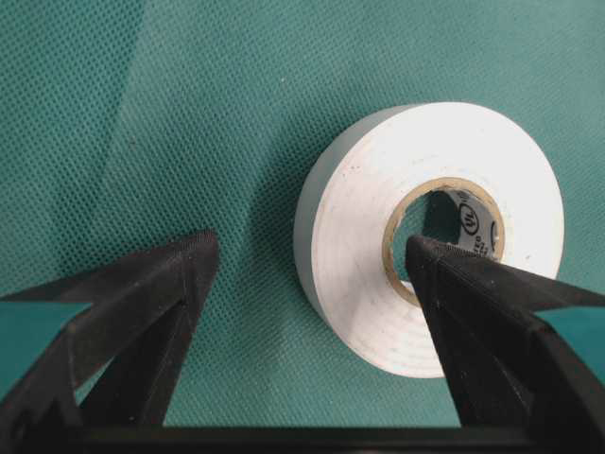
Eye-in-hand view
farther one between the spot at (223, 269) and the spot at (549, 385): the spot at (223, 269)
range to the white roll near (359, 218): 15.1 centimeters
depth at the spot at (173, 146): 15.3 centimeters
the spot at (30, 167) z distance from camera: 14.4 centimeters
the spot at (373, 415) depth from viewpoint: 18.4 centimeters
